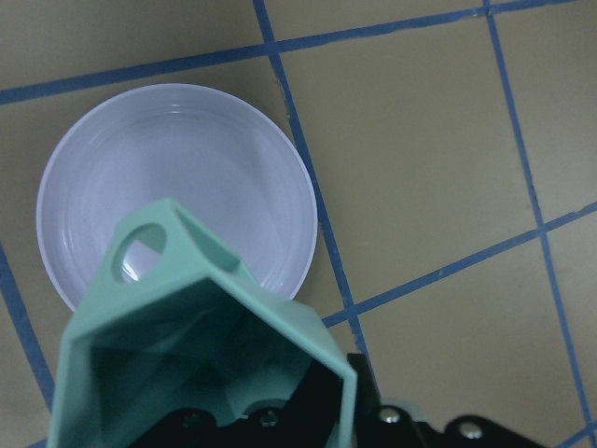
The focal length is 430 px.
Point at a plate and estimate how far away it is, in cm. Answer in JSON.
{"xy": [309, 205], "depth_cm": 35.2}
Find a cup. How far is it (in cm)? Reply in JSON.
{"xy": [187, 345], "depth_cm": 17.5}
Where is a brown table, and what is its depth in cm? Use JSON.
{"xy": [438, 140], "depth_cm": 42.2}
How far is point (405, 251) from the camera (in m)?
0.410
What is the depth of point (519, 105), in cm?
45.7
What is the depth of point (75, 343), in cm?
12.3
